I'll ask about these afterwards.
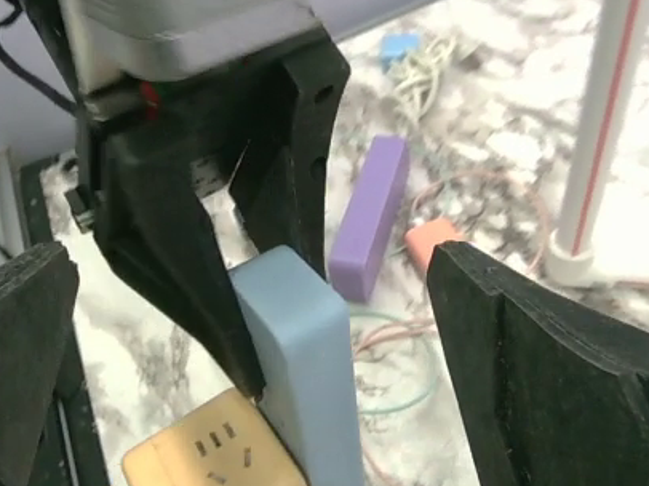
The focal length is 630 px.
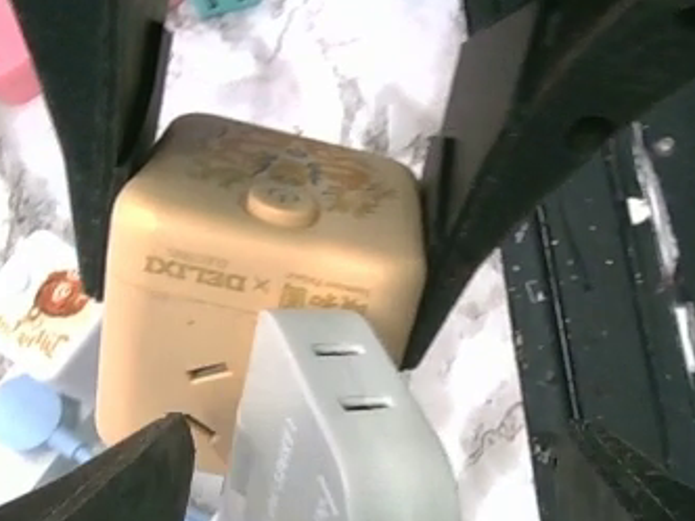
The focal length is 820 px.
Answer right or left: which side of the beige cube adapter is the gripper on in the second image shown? Right.
